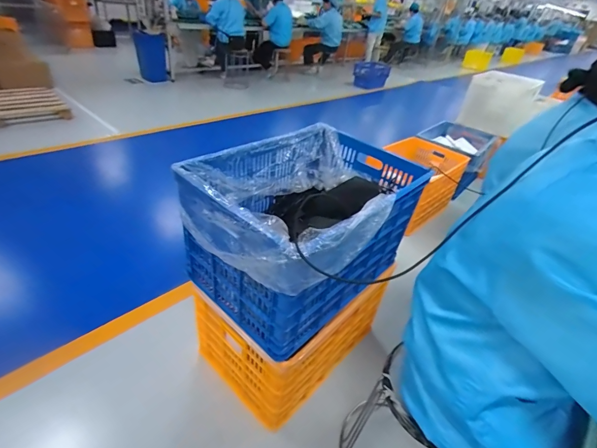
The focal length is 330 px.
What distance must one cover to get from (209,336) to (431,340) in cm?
81.3

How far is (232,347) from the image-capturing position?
1.11 meters

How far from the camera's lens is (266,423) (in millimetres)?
1094

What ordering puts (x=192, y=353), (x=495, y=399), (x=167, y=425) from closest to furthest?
(x=495, y=399) < (x=167, y=425) < (x=192, y=353)

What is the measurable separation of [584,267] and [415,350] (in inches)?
13.79

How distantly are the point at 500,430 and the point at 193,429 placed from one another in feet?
3.28

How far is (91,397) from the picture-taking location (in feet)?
3.81

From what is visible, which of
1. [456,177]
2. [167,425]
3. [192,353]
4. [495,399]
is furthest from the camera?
[456,177]

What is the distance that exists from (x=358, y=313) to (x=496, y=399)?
0.69 metres

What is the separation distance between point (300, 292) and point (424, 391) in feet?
1.02

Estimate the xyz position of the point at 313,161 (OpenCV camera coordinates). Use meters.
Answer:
(0.057, -0.241, 1.265)

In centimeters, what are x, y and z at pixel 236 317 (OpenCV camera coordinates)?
(-18.5, 27.7, 98.0)

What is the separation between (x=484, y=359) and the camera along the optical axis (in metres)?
0.56

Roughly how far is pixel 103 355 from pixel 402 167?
1314 millimetres

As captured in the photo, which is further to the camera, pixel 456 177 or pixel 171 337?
pixel 456 177

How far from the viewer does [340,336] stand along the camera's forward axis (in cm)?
118.5

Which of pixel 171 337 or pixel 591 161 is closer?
pixel 591 161

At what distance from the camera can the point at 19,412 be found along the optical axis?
105.2 cm

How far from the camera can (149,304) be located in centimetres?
141.7

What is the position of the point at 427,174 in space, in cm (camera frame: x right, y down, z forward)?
(40.8, -15.8, 104.5)

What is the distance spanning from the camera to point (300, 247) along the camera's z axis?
656 mm

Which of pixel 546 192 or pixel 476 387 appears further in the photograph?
pixel 476 387

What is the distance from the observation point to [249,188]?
1.08m
